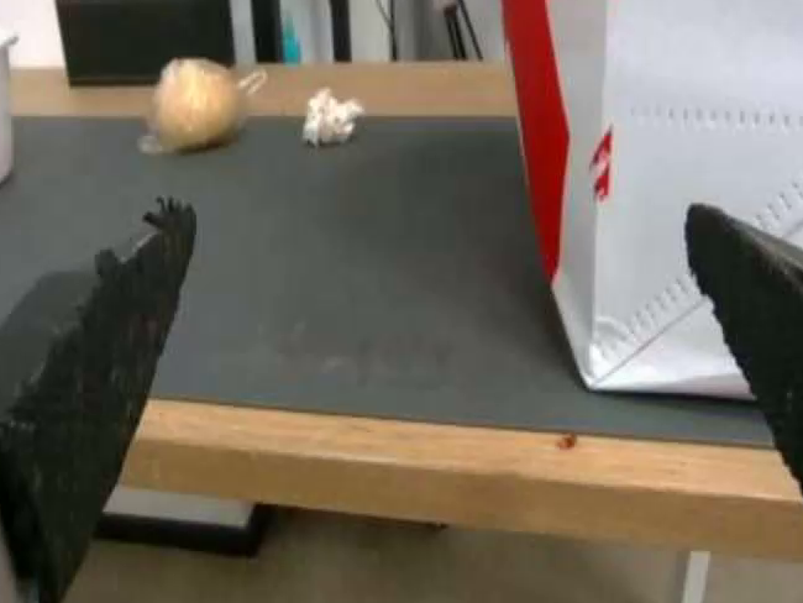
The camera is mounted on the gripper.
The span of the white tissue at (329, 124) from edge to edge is 4.7 centimetres.
